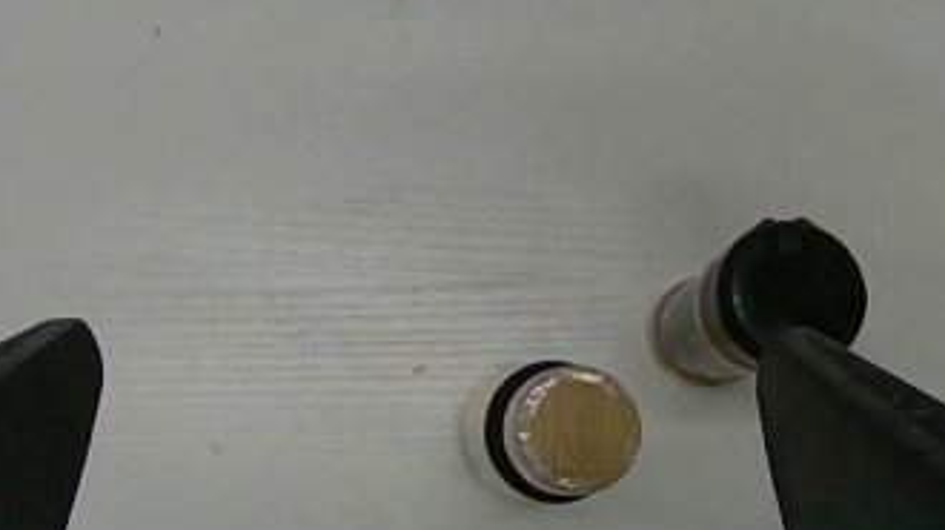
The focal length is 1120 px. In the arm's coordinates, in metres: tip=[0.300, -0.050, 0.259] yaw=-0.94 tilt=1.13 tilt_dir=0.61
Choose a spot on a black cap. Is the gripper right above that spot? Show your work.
Black cap: pixel (788, 276)
Going straight down, the gripper lands at: (414, 443)
Error right in the picture ~ 0.098 m
Error up in the picture ~ 0.039 m
Picture right, in the arm's axes = (cos(yaw), sin(yaw)) = (cos(-0.94), sin(-0.94)) = (0.590, -0.808)
Picture up, in the arm's axes = (-sin(yaw), cos(yaw)) = (0.808, 0.590)
Move = error right * picture right + error up * picture up = 0.098 * (0.590, -0.808) + 0.039 * (0.808, 0.590) = (0.089, -0.056) m
New position = tip + move = (0.300, -0.050) + (0.089, -0.056) = (0.389, -0.106) m
Distance to move = sqrt(0.089**2 + (-0.056)**2) = 0.105 m
Lined up (within 0.02 m)? 0.105 >= 0.02, so no
